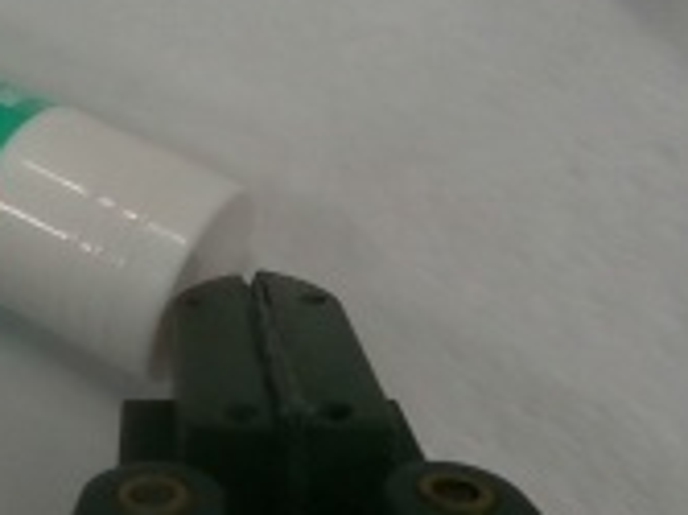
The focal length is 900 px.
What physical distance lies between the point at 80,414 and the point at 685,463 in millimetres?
73

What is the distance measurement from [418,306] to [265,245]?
0.021 metres

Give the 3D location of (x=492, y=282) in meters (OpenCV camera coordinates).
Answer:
(0.018, 0.003, 0.117)

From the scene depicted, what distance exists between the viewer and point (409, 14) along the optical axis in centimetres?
12.7

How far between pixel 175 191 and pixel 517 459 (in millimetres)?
52

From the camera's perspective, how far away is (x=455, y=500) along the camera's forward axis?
0.070m

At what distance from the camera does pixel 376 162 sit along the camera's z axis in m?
0.122

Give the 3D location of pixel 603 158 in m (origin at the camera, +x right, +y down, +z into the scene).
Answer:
(0.031, -0.012, 0.121)

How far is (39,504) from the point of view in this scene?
11.1cm

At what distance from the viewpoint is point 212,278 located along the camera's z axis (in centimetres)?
9.0

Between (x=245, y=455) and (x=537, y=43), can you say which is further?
(x=537, y=43)

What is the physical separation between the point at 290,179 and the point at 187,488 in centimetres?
6.2

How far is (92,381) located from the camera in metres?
0.114

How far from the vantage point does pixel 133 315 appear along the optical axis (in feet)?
0.289

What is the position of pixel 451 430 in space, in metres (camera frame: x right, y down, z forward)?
(0.012, 0.021, 0.112)

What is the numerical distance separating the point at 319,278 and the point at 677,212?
0.144 ft

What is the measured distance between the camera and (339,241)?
11.9 cm

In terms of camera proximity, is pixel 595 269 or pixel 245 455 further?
pixel 595 269

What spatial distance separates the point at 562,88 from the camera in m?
0.124

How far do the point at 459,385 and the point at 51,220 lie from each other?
53 mm

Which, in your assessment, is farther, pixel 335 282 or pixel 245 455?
pixel 335 282
